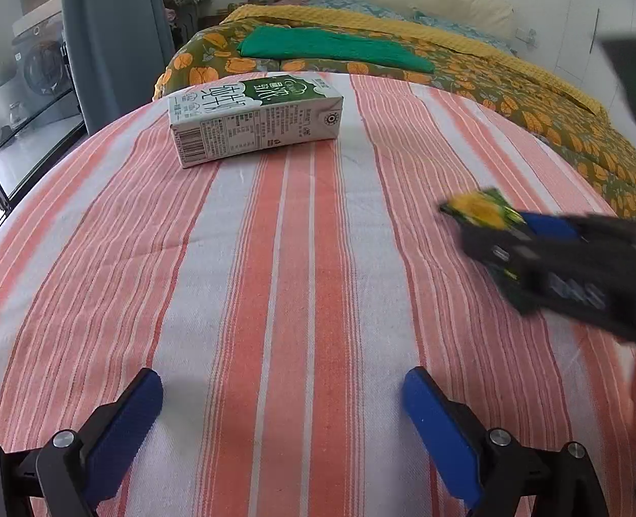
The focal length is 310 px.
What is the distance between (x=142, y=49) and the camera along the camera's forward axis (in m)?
1.18

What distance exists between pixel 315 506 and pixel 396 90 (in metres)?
0.42

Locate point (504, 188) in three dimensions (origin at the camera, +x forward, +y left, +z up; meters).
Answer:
(0.228, -0.161, 0.063)

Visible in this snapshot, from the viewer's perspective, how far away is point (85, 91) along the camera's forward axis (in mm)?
1052

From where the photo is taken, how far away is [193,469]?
0.270ft

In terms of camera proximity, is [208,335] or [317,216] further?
[317,216]

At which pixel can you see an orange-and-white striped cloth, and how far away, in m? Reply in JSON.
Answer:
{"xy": [285, 282], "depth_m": 0.140}

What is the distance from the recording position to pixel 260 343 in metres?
0.12

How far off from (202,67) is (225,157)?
31.4cm

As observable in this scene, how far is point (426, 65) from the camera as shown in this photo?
1.537 feet

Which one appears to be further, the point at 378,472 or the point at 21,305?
the point at 21,305

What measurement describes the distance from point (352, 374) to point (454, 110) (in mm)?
367

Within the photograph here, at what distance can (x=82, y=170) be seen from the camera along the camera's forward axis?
199 millimetres

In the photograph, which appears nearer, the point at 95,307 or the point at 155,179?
the point at 95,307

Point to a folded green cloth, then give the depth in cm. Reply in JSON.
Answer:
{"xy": [335, 48], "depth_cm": 47.9}

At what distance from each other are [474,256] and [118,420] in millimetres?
174

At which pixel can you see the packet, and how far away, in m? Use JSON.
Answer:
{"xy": [480, 208], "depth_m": 0.165}

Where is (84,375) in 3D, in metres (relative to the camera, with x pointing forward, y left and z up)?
(0.097, 0.098, -0.048)

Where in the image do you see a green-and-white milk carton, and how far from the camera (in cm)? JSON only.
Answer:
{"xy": [257, 116], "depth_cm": 19.0}

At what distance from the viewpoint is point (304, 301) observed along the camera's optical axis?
0.441 feet

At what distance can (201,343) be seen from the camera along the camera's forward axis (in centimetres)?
11.6
